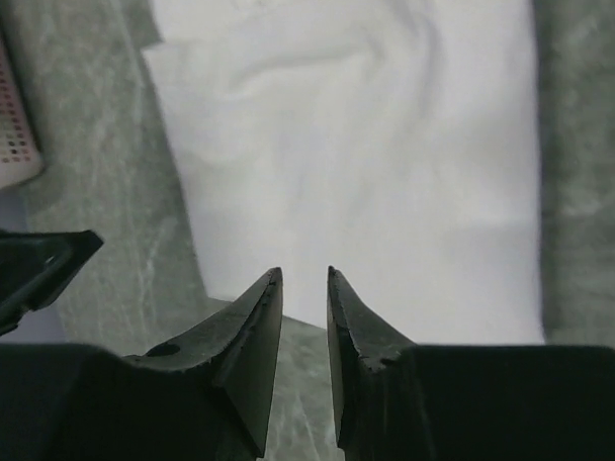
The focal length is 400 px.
The spot at (306, 252) and the spot at (260, 377): which is further from the camera?
Answer:
The spot at (306, 252)
The spot at (356, 327) and the spot at (346, 193): which is further from the camera?
Answer:
The spot at (346, 193)
The spot at (509, 142) and the spot at (304, 214): which is further from the camera?
Answer:
The spot at (304, 214)
At what distance from the camera does the spot at (432, 253) appear? A rough figure will do.
Answer:
Roughly 22 cm
